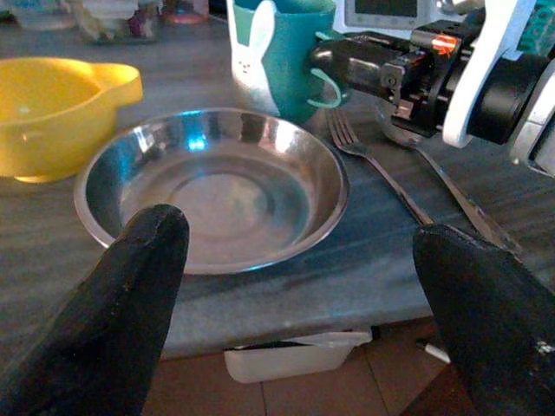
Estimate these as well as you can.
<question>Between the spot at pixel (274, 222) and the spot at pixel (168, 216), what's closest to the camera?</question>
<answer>I'd say the spot at pixel (168, 216).</answer>
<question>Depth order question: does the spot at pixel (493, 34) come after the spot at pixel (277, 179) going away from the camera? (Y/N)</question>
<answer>N</answer>
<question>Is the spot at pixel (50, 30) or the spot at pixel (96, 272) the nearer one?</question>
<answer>It's the spot at pixel (96, 272).</answer>
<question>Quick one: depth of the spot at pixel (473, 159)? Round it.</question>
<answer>0.30 m or so.</answer>
